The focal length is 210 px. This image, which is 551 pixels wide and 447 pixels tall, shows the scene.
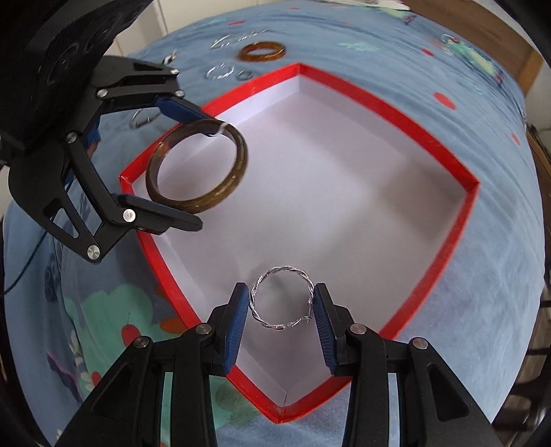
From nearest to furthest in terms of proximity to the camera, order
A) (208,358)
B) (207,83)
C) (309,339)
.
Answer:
(208,358), (309,339), (207,83)

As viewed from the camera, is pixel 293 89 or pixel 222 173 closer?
pixel 222 173

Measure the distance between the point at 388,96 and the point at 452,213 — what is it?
171 mm

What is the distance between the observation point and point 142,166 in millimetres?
143

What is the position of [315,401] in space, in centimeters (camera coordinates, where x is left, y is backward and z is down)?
(-1.7, -7.7, 8.0)

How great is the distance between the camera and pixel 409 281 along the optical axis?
0.392ft

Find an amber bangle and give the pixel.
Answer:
(262,52)

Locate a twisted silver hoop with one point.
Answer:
(275, 326)

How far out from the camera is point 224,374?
0.211ft

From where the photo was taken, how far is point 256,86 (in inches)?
6.44

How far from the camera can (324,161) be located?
0.526ft

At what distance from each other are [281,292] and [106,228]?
0.351 ft

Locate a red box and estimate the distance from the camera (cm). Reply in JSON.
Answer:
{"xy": [346, 85], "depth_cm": 14.9}

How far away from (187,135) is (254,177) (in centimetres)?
6.3

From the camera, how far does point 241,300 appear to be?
0.332 feet

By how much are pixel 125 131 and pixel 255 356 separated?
0.30m

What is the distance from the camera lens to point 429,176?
14.1 centimetres

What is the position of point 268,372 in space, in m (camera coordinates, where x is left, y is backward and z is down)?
(0.007, -0.109, 0.083)

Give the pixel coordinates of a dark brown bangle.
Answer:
(241,151)

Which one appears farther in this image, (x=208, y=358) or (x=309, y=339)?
(x=309, y=339)

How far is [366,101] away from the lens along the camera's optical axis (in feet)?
0.48
